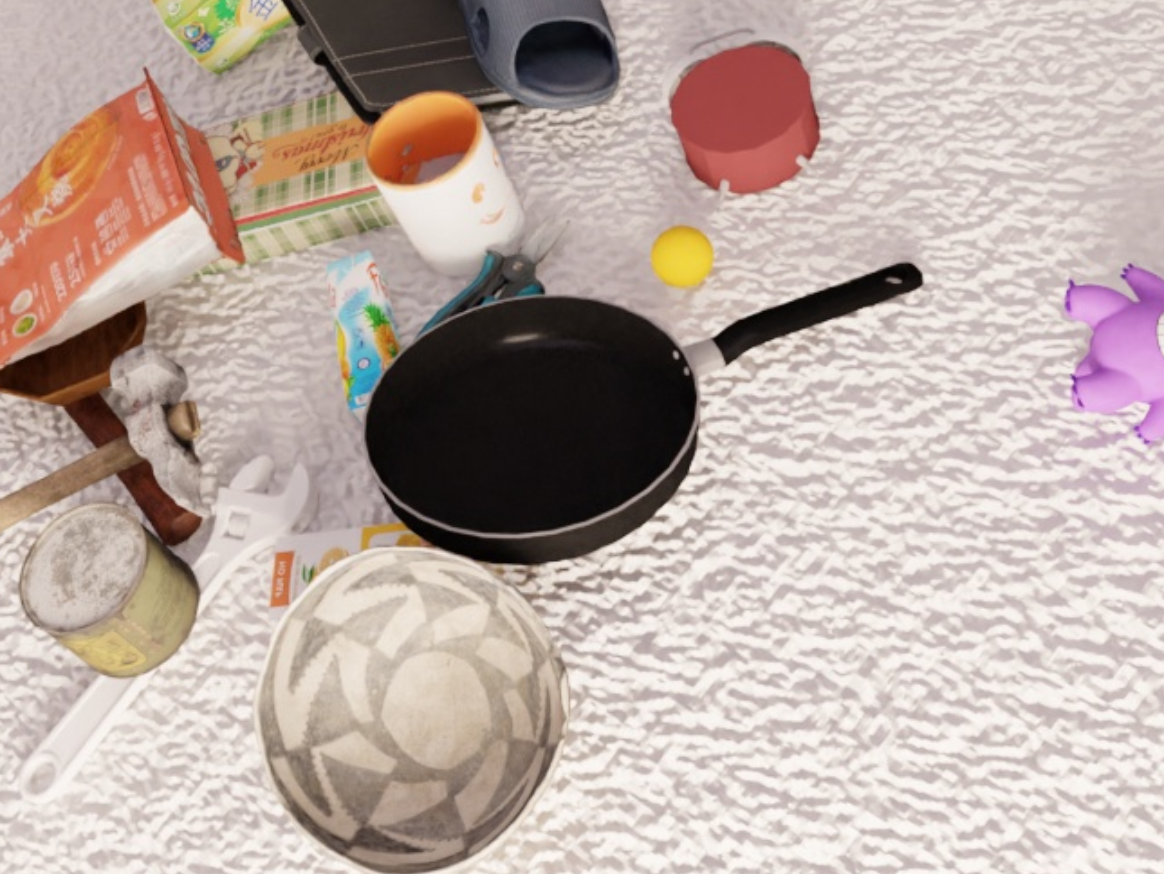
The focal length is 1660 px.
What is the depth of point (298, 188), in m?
1.206
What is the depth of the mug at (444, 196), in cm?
112.6
